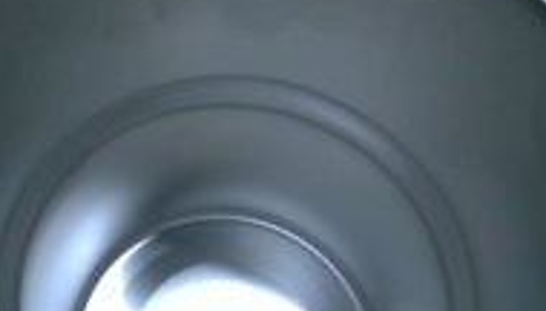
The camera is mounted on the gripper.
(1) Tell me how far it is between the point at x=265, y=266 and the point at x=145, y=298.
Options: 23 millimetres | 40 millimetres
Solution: 23 millimetres
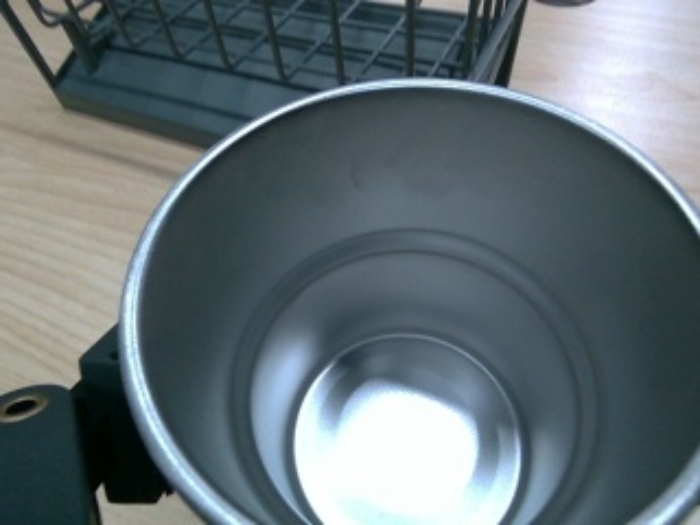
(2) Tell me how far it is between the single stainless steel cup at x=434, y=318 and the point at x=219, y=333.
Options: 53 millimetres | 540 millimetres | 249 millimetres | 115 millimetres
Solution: 53 millimetres
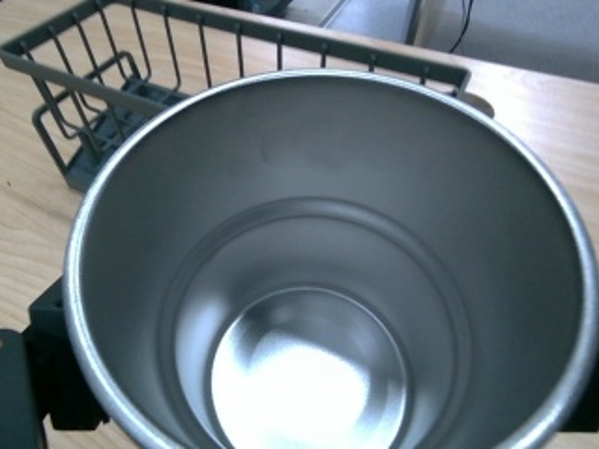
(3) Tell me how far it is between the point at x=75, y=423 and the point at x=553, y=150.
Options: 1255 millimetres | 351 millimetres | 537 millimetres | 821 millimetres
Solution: 351 millimetres
